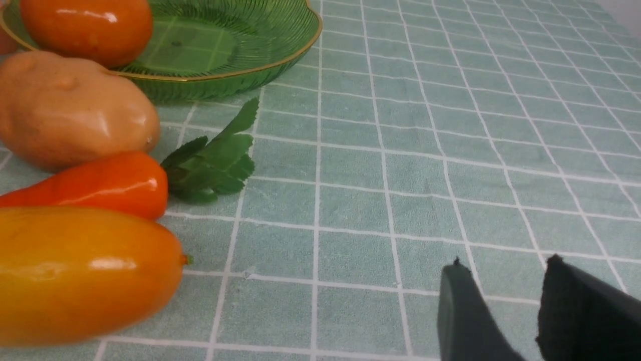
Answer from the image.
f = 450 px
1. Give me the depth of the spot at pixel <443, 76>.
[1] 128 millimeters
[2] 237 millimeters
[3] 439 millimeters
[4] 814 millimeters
3
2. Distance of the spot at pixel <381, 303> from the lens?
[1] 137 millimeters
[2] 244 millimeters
2
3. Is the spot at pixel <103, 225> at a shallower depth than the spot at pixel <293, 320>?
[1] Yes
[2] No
1
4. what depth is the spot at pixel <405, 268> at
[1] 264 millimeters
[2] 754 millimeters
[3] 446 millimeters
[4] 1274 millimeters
1
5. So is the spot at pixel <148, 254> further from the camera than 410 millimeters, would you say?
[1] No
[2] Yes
1
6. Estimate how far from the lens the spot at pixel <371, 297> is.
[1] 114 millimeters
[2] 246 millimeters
2
